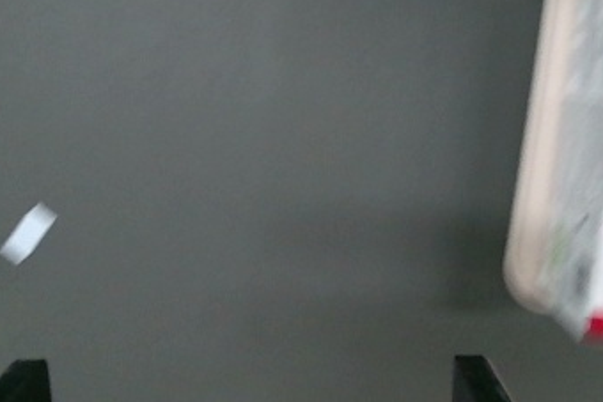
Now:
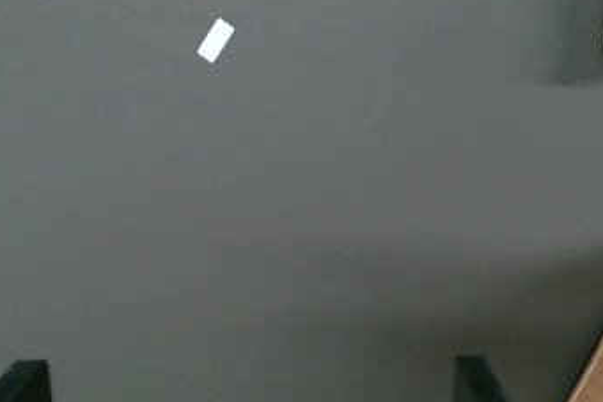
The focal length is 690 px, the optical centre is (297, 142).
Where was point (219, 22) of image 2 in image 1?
[37, 208]
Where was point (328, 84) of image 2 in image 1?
[167, 293]
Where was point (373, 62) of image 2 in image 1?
[222, 270]
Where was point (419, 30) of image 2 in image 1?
[280, 235]
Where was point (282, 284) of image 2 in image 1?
out of view
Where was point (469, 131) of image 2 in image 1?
[339, 359]
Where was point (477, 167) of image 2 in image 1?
out of view
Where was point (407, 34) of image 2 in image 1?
[264, 239]
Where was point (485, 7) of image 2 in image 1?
[362, 211]
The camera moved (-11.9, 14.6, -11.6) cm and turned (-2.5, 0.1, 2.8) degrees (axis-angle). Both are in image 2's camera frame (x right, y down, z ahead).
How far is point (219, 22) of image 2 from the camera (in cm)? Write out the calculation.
Match in image 1: (37, 208)
Lens distortion: small
Corrected for the turn = (37, 208) rotated by (2.5, -0.1, -2.8) degrees = (39, 190)
Shift in x = 39 - 219 = -180 px
Pixels from centre = 39 - 297 = -258 px
Depth = (focal length · move right - pixels from centre · move ahead) / shift = (690 · (-11.9) - (-258) · (-11.6)) / (-180) = (-8211 - 2992.8) / (-180) = -11203.8 / (-180) = 62.2 cm
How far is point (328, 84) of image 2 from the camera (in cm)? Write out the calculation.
Match in image 1: (167, 293)
Lens distortion: small
Corrected for the turn = (167, 293) rotated by (2.5, -0.1, -2.8) degrees = (174, 268)
Shift in y = 268 - 84 = 184 px
Pixels from centre = 268 - 142 = 126 px
Depth = (focal length · move down - pixels from centre · move ahead) / shift = (690 · 14.6 - 126 · (-11.6)) / 184 = (10074 - (-1461.6)) / 184 = 11535.6 / 184 = 62.7 cm
